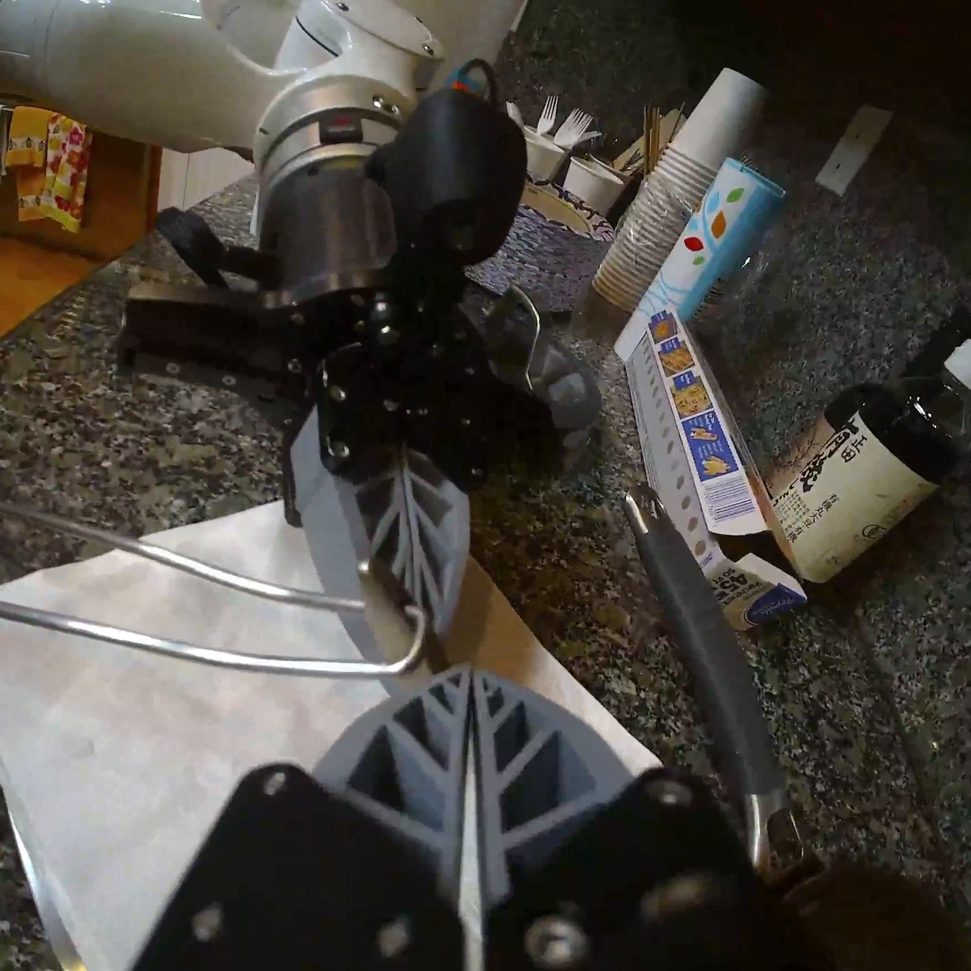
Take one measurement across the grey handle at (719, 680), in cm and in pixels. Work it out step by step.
Physical size: about 15.7 cm
Opposite edges: (649, 487), (770, 818)
Size in the image = sqrt((770 - 649)^2 + (818 - 487)^2) = 352 px
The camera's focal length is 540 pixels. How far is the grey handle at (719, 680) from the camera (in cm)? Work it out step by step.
Depth = focal length * physical size / size in the image = 540 * 15.7 / 352 = 24.1 cm
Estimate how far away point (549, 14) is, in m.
0.75
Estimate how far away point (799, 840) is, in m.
0.20
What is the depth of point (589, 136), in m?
0.84
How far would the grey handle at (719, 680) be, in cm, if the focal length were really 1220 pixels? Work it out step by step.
Depth = focal length * physical size / size in the image = 1220 * 15.7 / 352 = 54.4 cm
